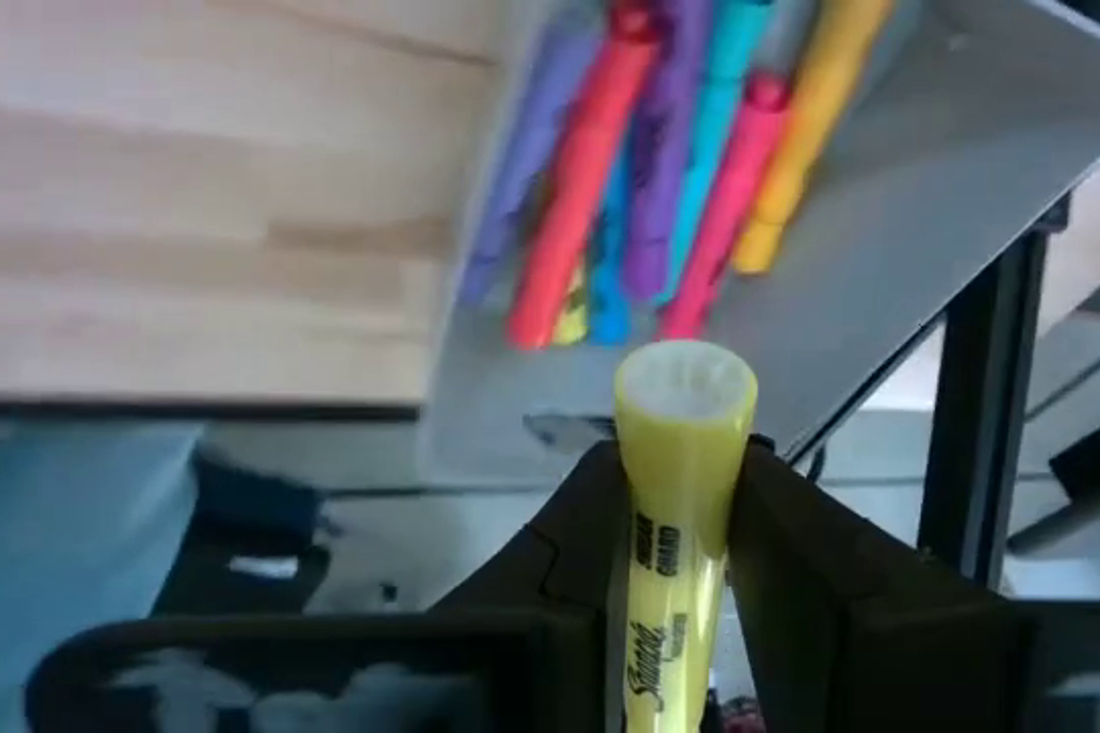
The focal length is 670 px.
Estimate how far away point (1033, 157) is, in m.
0.17
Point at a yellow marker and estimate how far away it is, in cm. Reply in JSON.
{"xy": [842, 37], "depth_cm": 19.0}
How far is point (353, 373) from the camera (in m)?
0.30
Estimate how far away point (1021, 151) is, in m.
0.17
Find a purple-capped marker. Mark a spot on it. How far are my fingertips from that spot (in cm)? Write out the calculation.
Where the fingertips would meet: at (687, 475), depth ≈ 10.9 cm
Purple-capped marker: at (661, 143), depth ≈ 19.8 cm
Forward = object depth - fingertip depth = 19.8 - 10.9 = 8.9 cm
Right of the fingertips ≈ 0.1 cm
Down from the fingertips ≈ -8.3 cm
Distance = sqrt(forward^2 + right^2 + down^2) = sqrt(8.9^2 + 0.1^2 + (-8.3)^2) = 12.2 cm
